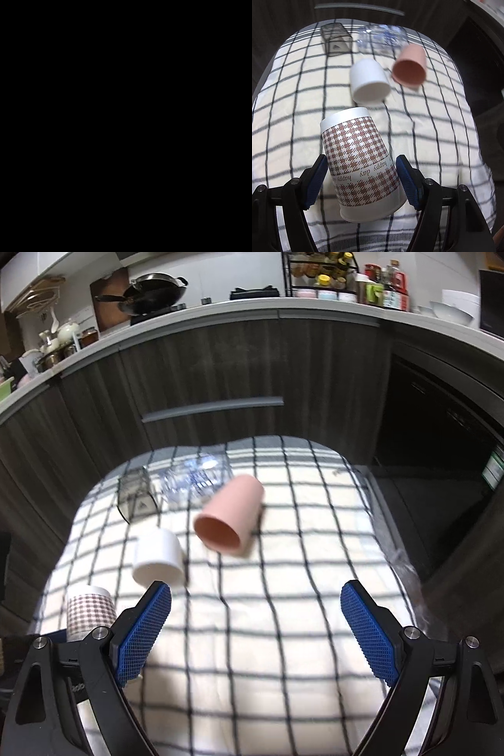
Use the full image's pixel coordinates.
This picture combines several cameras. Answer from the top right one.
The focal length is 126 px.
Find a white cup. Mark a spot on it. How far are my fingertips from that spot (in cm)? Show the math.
Where the fingertips would meet: at (362, 157), depth ≈ 13.1 cm
White cup: at (368, 80), depth ≈ 18.1 cm
Ahead = object depth - fingertip depth = 18.1 - 13.1 = 5.0 cm
Right of the fingertips ≈ 0.9 cm
Down from the fingertips ≈ -10.1 cm
Distance = √(ahead² + right² + down²) = √(5.0² + 0.9² + (-10.1)²) = 11.3 cm
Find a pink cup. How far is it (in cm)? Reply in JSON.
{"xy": [410, 65], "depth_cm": 24.1}
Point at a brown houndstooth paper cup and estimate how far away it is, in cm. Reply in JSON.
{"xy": [359, 162], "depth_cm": 8.8}
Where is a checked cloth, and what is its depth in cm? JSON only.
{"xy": [291, 100], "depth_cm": 22.6}
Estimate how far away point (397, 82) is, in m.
0.265
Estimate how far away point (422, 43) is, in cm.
33.9
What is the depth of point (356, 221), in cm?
7.8
